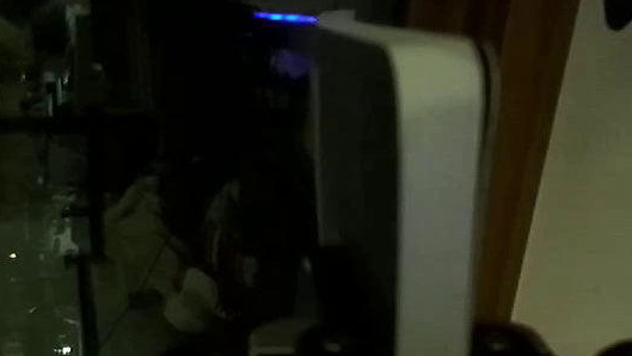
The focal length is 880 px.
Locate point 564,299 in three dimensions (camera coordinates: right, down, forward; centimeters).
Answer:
(10.0, 5.0, 37.0)

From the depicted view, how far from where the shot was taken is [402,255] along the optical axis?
4.84 inches

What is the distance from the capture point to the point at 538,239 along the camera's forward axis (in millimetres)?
389

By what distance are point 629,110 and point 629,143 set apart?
1.2 centimetres

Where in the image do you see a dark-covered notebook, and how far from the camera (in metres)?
(415,195), 0.121 metres

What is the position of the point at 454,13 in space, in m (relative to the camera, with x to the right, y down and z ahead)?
(0.060, -0.073, 0.404)

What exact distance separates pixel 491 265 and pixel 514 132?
0.202 feet

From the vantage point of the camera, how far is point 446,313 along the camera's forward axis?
122 millimetres

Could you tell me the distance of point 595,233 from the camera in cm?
35.5

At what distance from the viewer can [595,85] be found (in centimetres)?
35.6

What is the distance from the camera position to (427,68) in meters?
0.117

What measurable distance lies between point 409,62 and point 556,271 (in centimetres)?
27.8

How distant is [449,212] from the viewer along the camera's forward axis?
120 mm

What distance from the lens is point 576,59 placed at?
1.205 feet
